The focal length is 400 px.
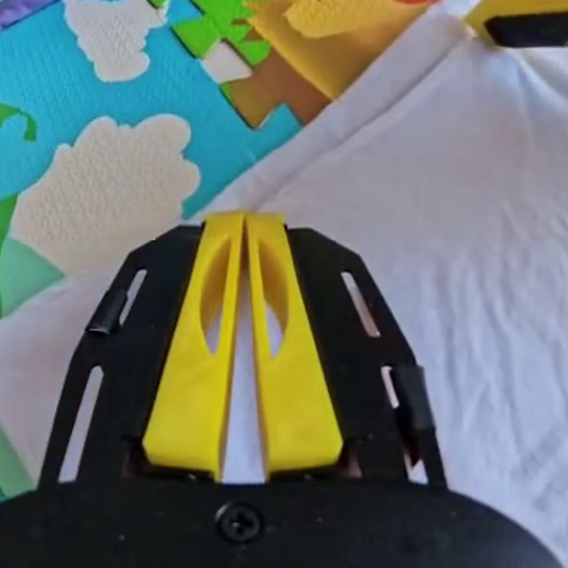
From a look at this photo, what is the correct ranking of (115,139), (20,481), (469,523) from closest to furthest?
(469,523)
(20,481)
(115,139)

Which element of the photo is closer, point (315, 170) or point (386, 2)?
point (315, 170)

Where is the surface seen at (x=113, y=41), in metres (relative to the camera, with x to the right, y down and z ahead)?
(-0.140, -0.195, 0.265)

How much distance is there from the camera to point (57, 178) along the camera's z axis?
0.752 ft

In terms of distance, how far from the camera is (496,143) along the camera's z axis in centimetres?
20.4

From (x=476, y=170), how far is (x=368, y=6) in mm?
183

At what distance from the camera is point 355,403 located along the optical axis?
0.244 feet

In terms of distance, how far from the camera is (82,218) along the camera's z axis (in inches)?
8.71

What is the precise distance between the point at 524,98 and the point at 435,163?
9.2cm

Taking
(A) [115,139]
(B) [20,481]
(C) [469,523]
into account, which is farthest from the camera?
(A) [115,139]

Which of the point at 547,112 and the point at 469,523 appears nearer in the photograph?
the point at 469,523

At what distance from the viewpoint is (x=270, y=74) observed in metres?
0.251

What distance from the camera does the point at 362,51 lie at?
255 millimetres

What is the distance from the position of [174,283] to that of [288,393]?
0.125ft

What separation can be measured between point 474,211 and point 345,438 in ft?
0.540

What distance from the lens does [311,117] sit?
9.41 inches

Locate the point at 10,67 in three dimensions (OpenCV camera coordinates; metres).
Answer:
(-0.242, -0.181, 0.261)

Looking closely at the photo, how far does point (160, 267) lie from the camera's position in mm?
96

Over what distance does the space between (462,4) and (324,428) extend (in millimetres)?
306

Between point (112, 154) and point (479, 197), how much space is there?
0.738ft

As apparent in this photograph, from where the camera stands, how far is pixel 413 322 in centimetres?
17.9

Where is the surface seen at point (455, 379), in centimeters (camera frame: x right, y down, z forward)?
(7.7, 4.5, 17.1)

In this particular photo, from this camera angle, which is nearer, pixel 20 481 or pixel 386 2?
pixel 20 481
